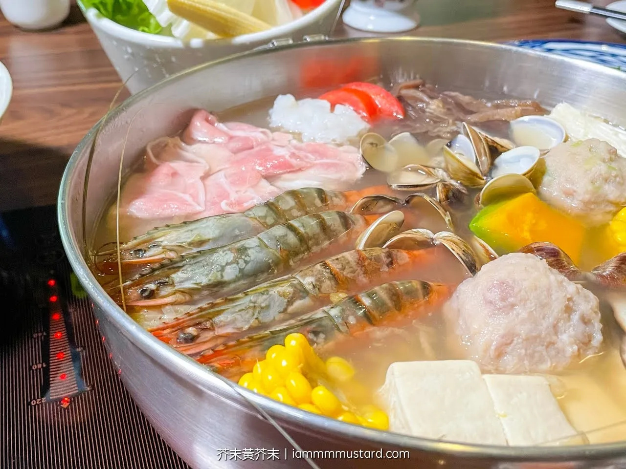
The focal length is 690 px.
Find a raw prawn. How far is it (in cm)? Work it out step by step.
Location: (290, 295)
Endpoints: (162, 340), (435, 250)
Apparent span = √((435 − 162)² + (340 − 250)²) = 287 px
Real span ≈ 11.0 cm
Distance = focal length × real span / apparent span = 690 × 11.0 / 287 = 26.4 cm
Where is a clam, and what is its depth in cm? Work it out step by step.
Location: (436, 239)
Endpoints: (391, 238), (475, 256)
Apparent span = √((475 − 391)² + (256 − 238)²) = 86 px
Real span ≈ 3.5 cm
Distance = focal length × real span / apparent span = 690 × 3.5 / 86 = 28.1 cm
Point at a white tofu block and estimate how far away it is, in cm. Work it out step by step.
Location: (442, 401)
Endpoints: (386, 383), (501, 424)
Apparent span = √((501 − 386)² + (424 − 383)²) = 122 px
Real span ≈ 3.9 cm
Distance = focal length × real span / apparent span = 690 × 3.9 / 122 = 22.1 cm
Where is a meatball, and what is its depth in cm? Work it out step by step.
Location: (524, 317)
Endpoints: (445, 305), (600, 329)
Apparent span = √((600 − 445)² + (329 − 305)²) = 157 px
Real span ≈ 5.7 cm
Distance = focal length × real span / apparent span = 690 × 5.7 / 157 = 25.1 cm
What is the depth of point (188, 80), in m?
0.343
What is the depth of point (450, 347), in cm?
25.8
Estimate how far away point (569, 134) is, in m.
0.362
